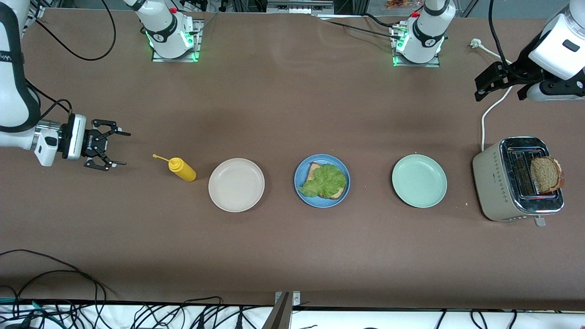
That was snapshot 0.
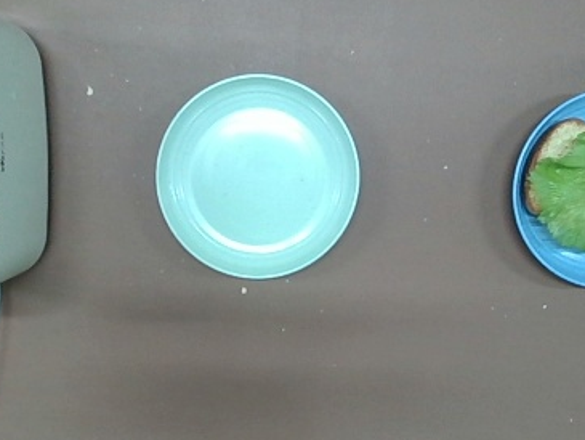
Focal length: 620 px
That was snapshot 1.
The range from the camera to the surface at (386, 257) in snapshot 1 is 644mm.
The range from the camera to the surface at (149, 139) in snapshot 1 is 622mm.
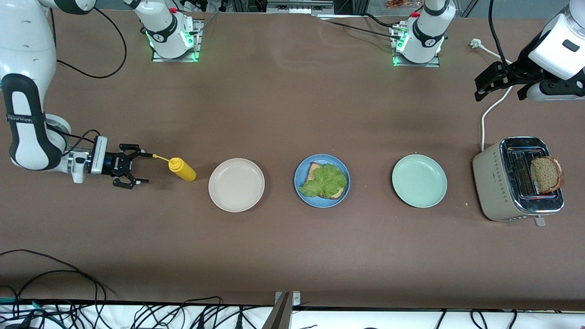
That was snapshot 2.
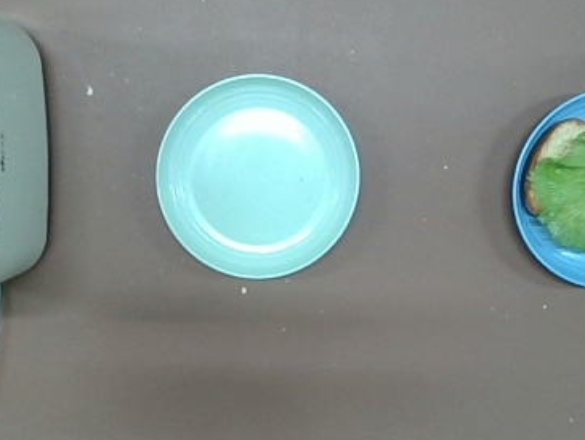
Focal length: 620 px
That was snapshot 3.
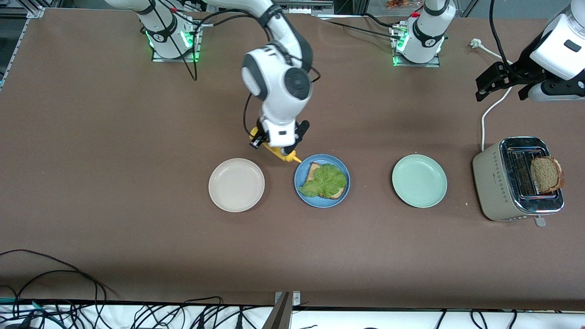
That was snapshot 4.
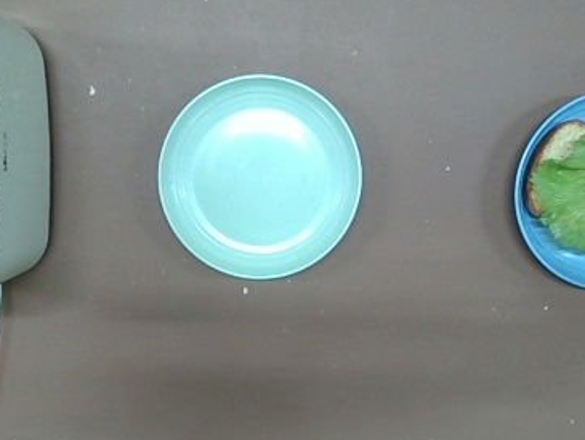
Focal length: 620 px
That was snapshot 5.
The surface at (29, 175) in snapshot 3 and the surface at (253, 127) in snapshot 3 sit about 216mm from each other.
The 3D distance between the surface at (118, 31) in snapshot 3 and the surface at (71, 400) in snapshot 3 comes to 386mm.
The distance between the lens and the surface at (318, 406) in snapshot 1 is 658mm.
